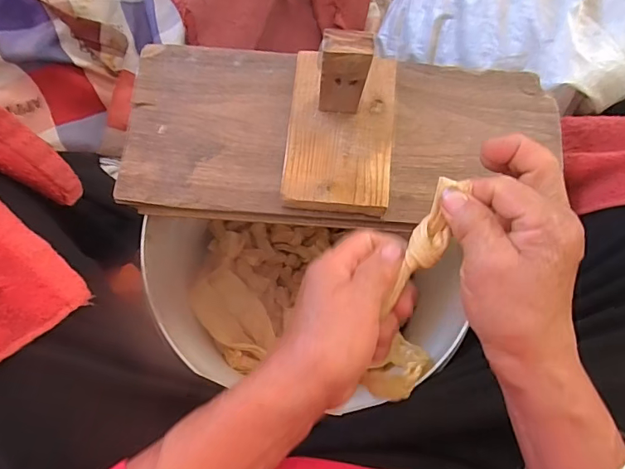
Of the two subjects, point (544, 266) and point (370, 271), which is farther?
point (370, 271)

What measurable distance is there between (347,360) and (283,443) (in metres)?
0.06

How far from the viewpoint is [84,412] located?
0.33 metres

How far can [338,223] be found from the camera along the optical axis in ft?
1.32

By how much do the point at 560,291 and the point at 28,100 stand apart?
2.195 ft

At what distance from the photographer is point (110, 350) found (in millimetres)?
343

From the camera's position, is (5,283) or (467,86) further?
(467,86)

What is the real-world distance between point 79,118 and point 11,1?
0.16 meters

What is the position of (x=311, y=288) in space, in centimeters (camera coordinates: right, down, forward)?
(-0.1, 3.2, 27.6)

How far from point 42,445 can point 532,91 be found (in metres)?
0.50

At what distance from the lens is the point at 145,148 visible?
0.40 meters

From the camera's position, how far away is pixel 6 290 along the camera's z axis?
29.1 centimetres

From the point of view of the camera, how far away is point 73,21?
0.59 meters

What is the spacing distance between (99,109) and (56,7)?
13.1 centimetres

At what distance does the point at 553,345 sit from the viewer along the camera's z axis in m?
0.25

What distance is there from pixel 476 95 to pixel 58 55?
515 millimetres

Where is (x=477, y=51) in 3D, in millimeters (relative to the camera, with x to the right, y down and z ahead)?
(204, -227, 576)

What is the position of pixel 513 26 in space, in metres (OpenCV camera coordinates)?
(0.238, -0.246, 0.548)

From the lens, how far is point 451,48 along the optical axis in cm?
61.3

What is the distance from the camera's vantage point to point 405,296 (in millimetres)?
300

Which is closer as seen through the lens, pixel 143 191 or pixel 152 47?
pixel 143 191

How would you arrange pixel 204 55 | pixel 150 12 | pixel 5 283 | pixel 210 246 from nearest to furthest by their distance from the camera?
pixel 5 283
pixel 204 55
pixel 210 246
pixel 150 12

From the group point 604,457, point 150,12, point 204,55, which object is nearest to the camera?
point 604,457
